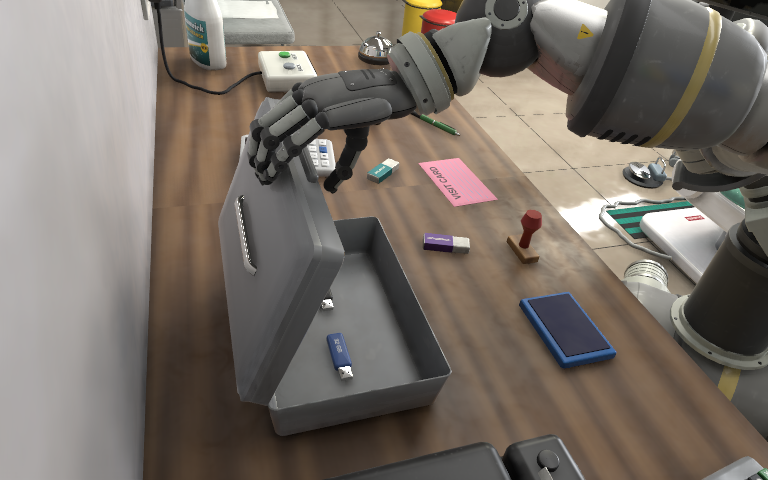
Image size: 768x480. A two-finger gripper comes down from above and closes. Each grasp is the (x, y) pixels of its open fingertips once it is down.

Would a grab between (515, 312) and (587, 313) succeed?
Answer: Yes

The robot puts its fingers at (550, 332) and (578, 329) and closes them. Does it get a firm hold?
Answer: No

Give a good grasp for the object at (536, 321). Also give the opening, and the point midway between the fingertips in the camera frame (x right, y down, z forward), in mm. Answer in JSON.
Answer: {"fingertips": [[530, 336], [597, 324]], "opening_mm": 90, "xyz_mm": [207, 104, 624]}

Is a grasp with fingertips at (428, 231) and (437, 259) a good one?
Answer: Yes

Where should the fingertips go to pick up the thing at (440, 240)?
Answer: [[453, 232], [456, 262]]

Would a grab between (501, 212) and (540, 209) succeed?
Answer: No

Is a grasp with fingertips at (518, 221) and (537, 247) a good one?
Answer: Yes

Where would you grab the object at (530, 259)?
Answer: [[506, 235], [547, 232]]

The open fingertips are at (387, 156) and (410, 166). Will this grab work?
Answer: No

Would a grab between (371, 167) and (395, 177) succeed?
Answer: Yes

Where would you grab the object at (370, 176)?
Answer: [[364, 181], [403, 166]]

